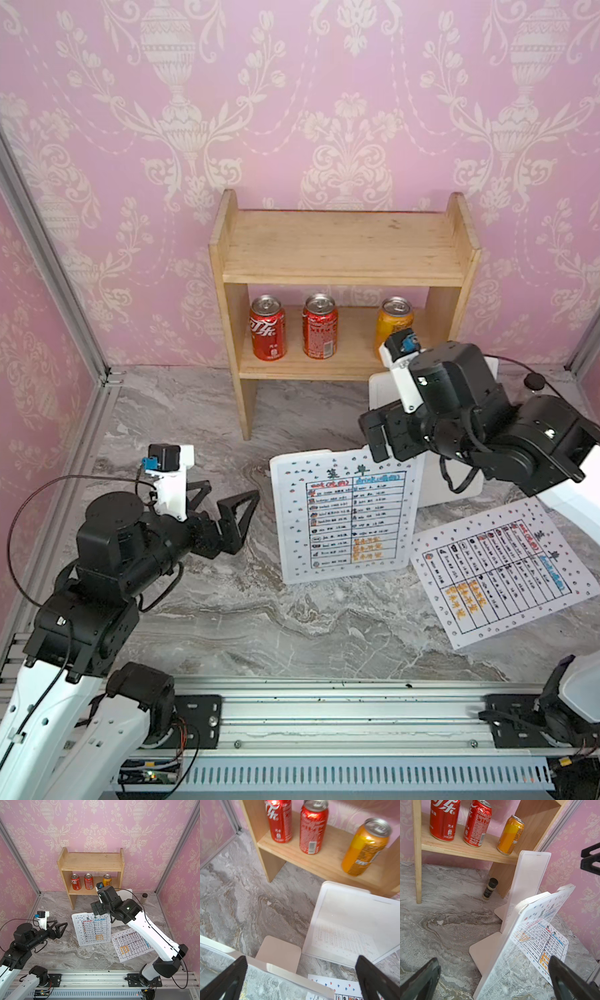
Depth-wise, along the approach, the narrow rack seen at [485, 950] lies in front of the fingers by 203 mm.
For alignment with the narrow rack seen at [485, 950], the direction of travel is left.
